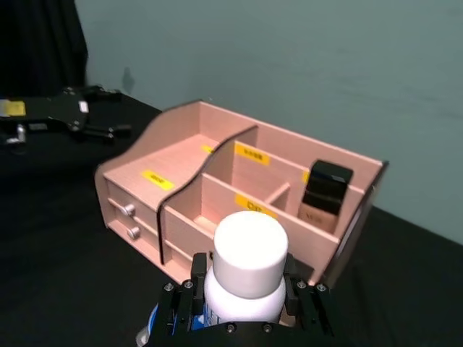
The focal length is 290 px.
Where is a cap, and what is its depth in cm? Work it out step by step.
Position in the image: (249, 238)
Edge pixels: (248, 298), (252, 211)
Apparent span = √((252 - 248)² + (298 - 211)²) = 87 px
True span ≈ 4.0 cm
Distance = focal length × true span / apparent span = 290 × 4.0 / 87 = 13.3 cm
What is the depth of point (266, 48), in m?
0.509
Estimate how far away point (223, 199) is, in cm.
31.3
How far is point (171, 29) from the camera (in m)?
0.647
